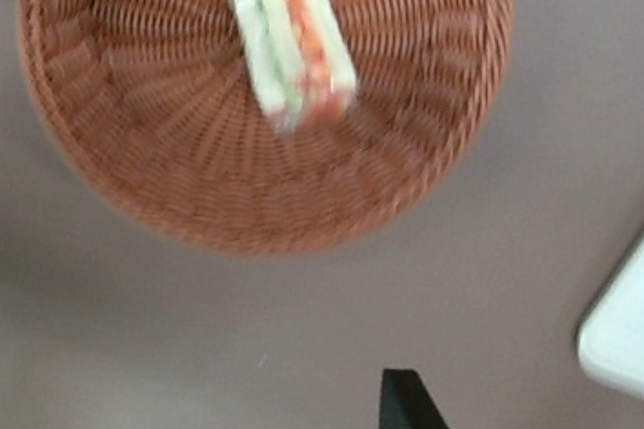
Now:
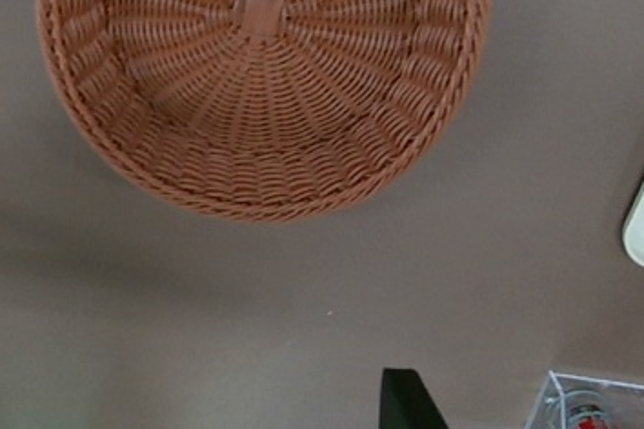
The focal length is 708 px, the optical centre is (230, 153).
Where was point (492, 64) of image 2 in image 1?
[486, 133]
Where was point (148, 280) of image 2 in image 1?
[74, 290]
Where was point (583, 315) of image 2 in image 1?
[520, 410]
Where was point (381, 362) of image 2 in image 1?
[304, 423]
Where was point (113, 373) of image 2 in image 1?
[13, 384]
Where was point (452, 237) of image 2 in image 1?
[406, 305]
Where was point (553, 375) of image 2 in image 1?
out of view
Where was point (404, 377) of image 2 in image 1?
on the gripper
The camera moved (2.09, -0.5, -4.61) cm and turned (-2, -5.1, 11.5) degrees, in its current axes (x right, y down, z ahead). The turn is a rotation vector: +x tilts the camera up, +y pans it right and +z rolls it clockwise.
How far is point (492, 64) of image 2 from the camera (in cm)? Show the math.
In image 1: (486, 133)
Lens distortion: small
With the camera's turn undone = (486, 133) rotated by (2, 5.1, -11.5) degrees = (548, 48)
Shift in x = 548 - 492 = 56 px
Pixels from centre = 548 - 230 = 318 px
Depth = (focal length × move right - pixels from centre × move ahead) / shift = (708 × 2.09 - 318 × (-4.61)) / 56 = (1479.72 - (-1465.98)) / 56 = 2945.7 / 56 = 52.6 cm
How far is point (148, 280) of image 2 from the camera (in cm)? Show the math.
In image 1: (74, 290)
Lens distortion: small
With the camera's turn undone = (74, 290) rotated by (2, 5.1, -11.5) degrees = (167, 284)
Shift in x = 167 - 148 = 19 px
Pixels from centre = 167 - 230 = -63 px
Depth = (focal length × move right - pixels from centre × move ahead) / shift = (708 × 2.09 - (-63) × (-4.61)) / 19 = (1479.72 - 290.43) / 19 = 1189.29 / 19 = 62.6 cm
